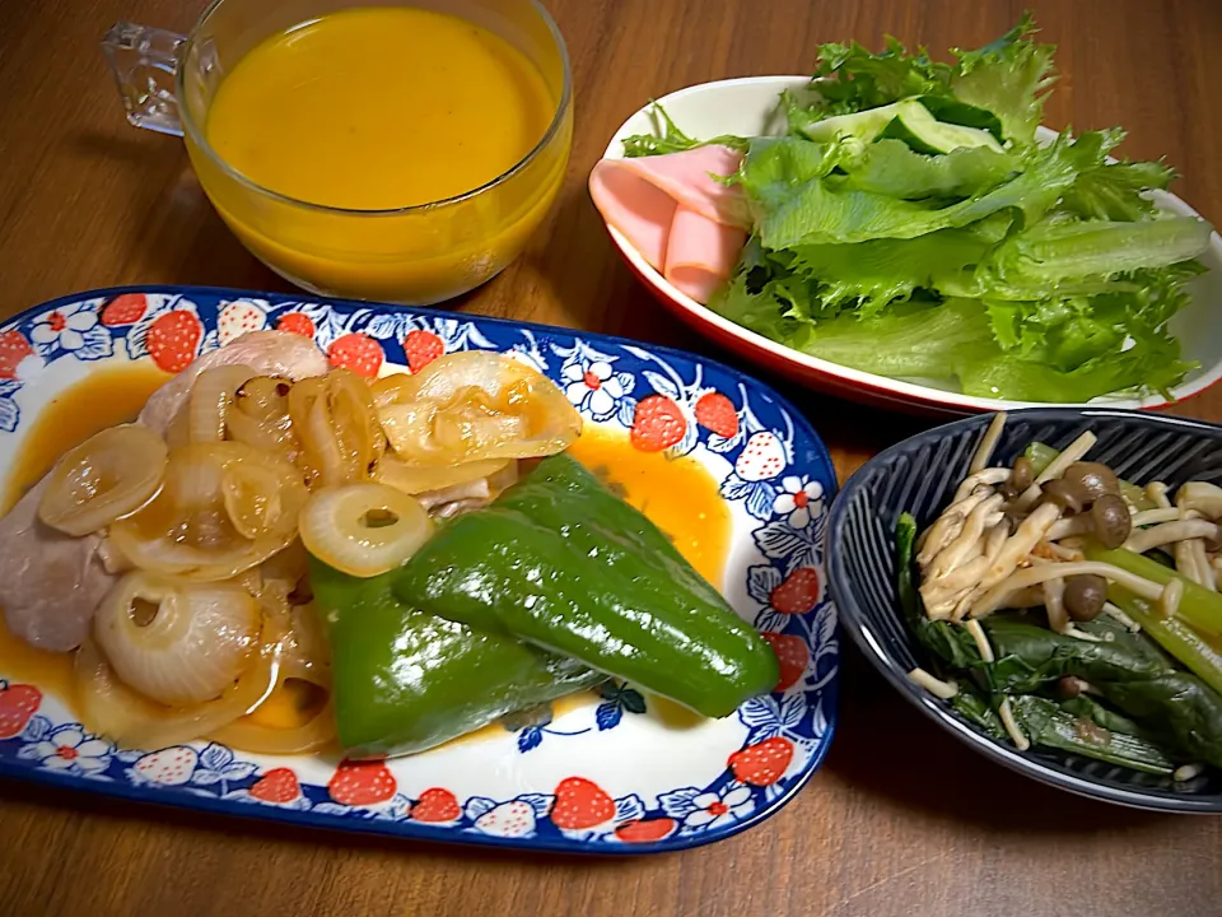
**teleop here, will the pink ham near column 677, row 213 fit between the pads at 2 cm open? Format: JSON**
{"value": false}

**depth of the cucumber slice near column 903, row 129
[centimeters] Format: JSON**
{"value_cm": 36.9}

**how long is the thing, the cucumber slice near column 903, row 129
[centimeters] Format: JSON**
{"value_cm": 5.4}

**Would the green bell pepper near column 589, row 589 go between two walls 5 cm apart? Format: JSON**
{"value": true}

**Longest side of the caramelized onion slice near column 476, row 412 — how long, in centimeters? Format: JSON**
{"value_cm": 5.0}

**length the green bell pepper near column 589, row 589 please
[centimeters] Format: JSON**
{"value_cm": 8.2}

**Which one is farther, camera-wise: the pink ham near column 677, row 213 or the green bell pepper near column 589, row 589? Format: JSON**
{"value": "pink ham"}

